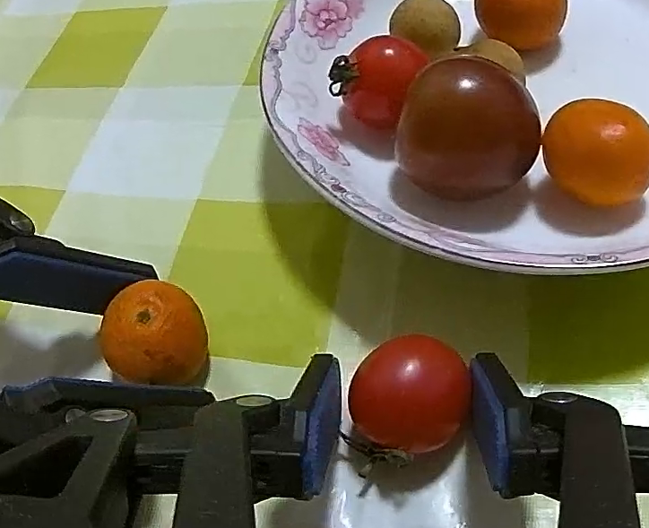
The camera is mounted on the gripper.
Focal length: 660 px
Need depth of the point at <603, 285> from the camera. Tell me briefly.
17.7 cm, roughly.

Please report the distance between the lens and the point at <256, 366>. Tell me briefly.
I'd say 18.6 cm.

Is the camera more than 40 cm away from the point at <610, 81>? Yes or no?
no

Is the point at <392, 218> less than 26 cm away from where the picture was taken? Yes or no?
yes

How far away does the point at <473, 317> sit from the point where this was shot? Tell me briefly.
18.1 cm.

